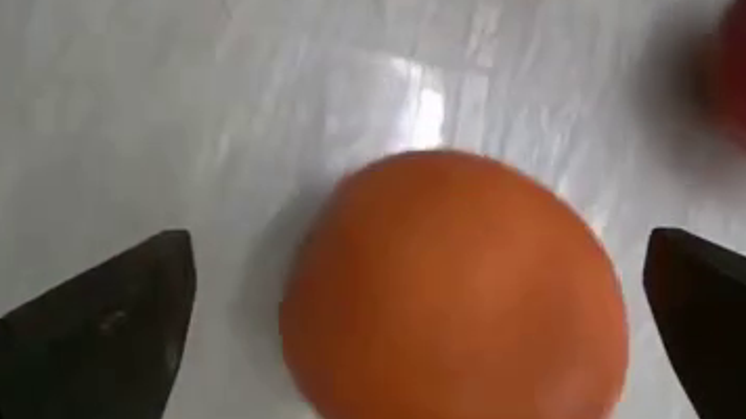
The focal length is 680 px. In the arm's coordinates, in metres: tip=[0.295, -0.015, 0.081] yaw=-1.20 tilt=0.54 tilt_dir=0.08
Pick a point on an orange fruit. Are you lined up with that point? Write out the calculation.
Orange fruit: pixel (455, 315)
Where the gripper would land: (390, 260)
Gap right in the picture ≈ 0.012 m
Gap up in the picture ≈ -0.010 m
Picture right, in the arm's axes = (cos(yaw), sin(yaw)) = (cos(-1.20), sin(-1.20)) = (0.362, -0.932)
Picture up, in the arm's axes = (-sin(yaw), cos(yaw)) = (0.932, 0.362)
Move = gap right × picture right + gap up × picture up = 0.012 × (0.362, -0.932) + (-0.010) × (0.932, 0.362) = (-0.005, -0.015) m
New position = tip + move = (0.295, -0.015) + (-0.005, -0.015) = (0.290, -0.030) m
Distance to move = √((-0.005)² + (-0.015)²) = 0.016 m
Lined up (within 0.02 m)? 0.016 < 0.02, so yes
